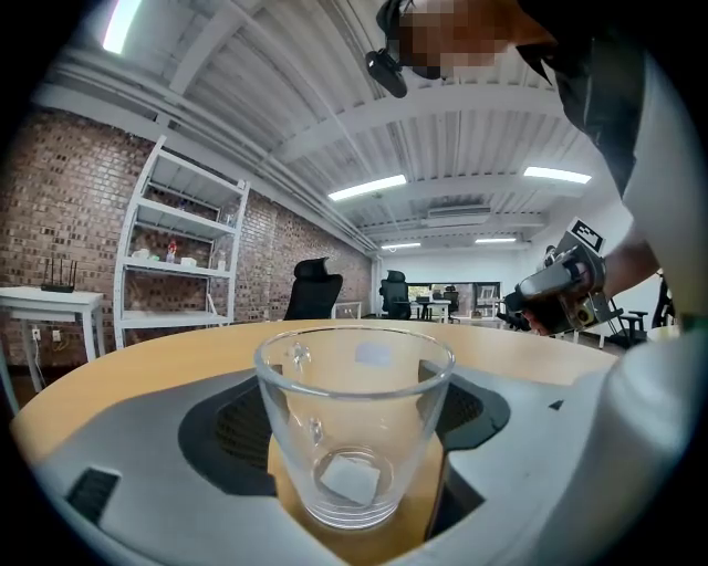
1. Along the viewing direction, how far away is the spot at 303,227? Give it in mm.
3182 mm
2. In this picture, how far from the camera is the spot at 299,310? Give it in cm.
113.7 cm
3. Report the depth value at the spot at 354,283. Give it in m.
5.200 m
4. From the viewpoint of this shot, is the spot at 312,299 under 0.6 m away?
No
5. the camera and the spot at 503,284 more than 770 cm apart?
No
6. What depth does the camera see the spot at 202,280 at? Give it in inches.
61.0 in
